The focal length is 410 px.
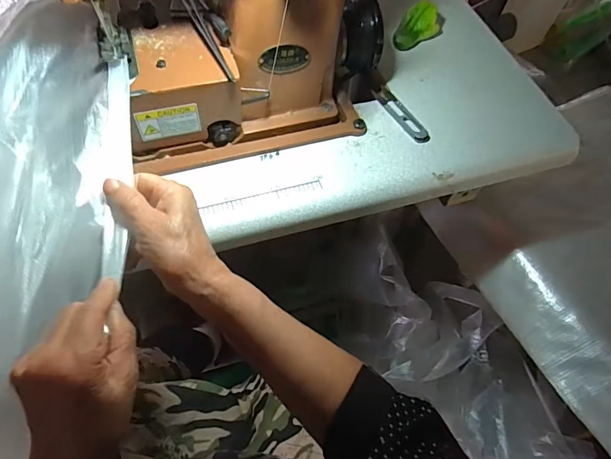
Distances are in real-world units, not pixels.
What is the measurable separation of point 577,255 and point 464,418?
0.46m

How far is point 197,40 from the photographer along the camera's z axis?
16.25 inches

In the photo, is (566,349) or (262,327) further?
(566,349)

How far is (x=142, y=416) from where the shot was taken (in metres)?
0.55

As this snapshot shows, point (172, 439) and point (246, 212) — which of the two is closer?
point (246, 212)

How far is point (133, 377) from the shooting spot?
28.5 cm

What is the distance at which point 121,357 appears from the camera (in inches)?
11.21

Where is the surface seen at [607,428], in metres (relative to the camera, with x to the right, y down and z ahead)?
(0.398, 0.263, 0.557)

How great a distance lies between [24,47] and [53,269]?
21.7cm

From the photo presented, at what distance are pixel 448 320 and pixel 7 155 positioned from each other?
0.87 meters

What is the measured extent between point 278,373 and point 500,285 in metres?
0.50

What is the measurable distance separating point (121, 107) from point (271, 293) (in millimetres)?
872

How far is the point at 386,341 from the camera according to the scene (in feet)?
2.73

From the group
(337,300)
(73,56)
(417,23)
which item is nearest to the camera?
(73,56)

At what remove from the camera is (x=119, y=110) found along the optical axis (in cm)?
36.1

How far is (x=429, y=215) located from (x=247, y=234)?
49.8 cm

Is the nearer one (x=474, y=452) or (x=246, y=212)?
(x=246, y=212)

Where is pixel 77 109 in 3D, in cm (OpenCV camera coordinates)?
(-20.3, -10.7, 35.2)

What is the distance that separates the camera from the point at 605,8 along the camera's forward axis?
1641 mm

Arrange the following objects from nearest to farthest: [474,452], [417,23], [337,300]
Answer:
1. [417,23]
2. [474,452]
3. [337,300]

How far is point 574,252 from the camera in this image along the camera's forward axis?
0.70 metres

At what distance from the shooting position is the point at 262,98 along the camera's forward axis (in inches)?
17.43

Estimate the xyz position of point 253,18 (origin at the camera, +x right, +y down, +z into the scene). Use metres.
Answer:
(-0.049, -0.196, 0.375)
